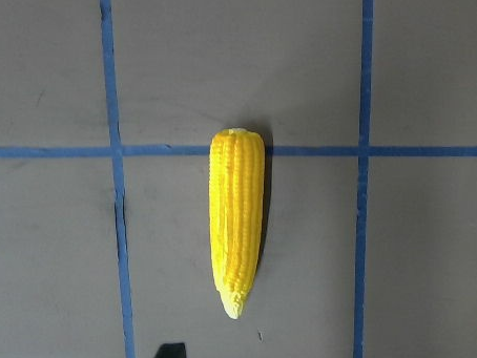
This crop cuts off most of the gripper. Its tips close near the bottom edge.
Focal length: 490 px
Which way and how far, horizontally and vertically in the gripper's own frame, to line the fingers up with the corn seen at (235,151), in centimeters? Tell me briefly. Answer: You'd move 6.3 centimeters to the left and 5.1 centimeters up.
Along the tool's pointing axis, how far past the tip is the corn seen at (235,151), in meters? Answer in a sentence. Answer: The along-axis distance from the fingertips to the corn seen at (235,151) works out to 0.270 meters.
